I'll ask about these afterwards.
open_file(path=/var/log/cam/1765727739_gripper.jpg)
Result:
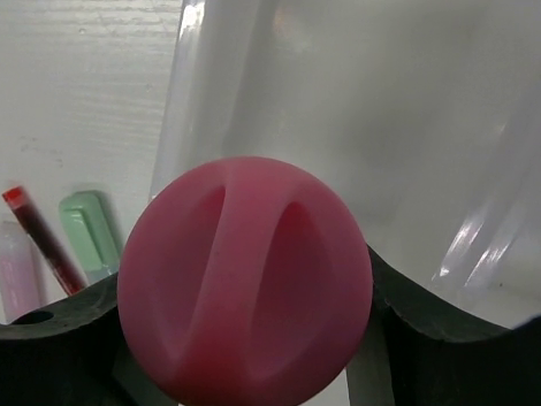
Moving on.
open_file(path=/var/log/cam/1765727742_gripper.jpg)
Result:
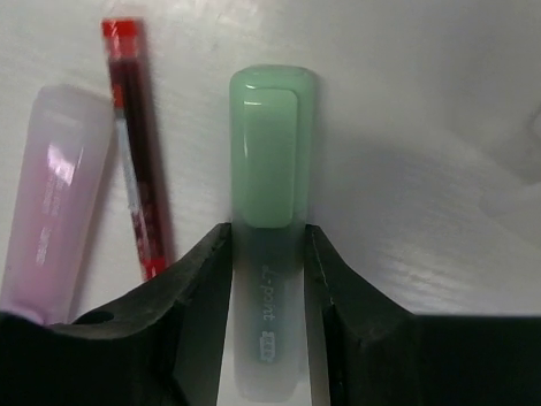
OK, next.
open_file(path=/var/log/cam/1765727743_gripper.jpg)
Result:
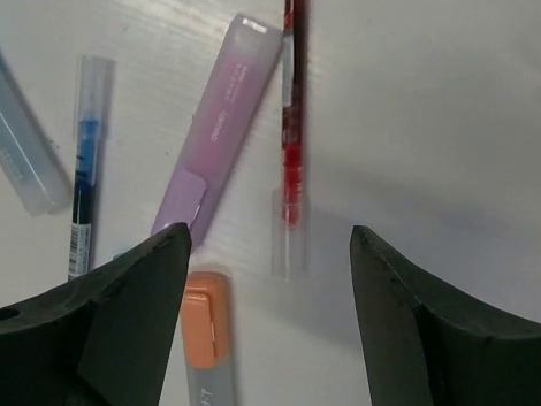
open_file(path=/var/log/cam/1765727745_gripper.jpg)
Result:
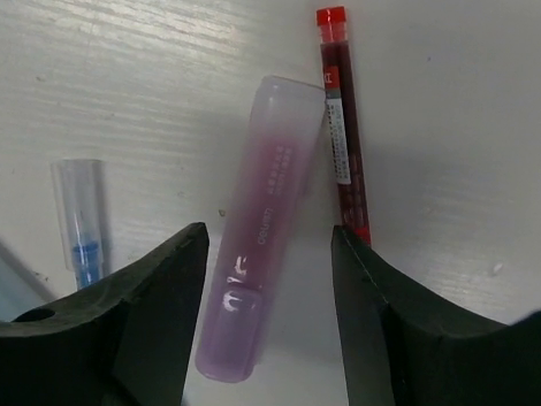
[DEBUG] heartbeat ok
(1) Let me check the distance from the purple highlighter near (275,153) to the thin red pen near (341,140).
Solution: 0.9 inches
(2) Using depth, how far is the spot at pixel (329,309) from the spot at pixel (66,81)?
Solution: 5.1 inches
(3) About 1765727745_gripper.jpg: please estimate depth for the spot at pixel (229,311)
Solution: 6.7 inches
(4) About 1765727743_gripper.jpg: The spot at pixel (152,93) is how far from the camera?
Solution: 8.5 inches
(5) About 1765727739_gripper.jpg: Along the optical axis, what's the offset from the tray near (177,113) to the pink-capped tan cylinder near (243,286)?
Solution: -6.6 inches
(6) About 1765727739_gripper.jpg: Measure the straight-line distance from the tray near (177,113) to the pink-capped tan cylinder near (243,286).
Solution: 7.2 inches
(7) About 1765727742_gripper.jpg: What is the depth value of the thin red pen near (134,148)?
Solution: 5.4 inches
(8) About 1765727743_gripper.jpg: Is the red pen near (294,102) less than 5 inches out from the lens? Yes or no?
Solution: no
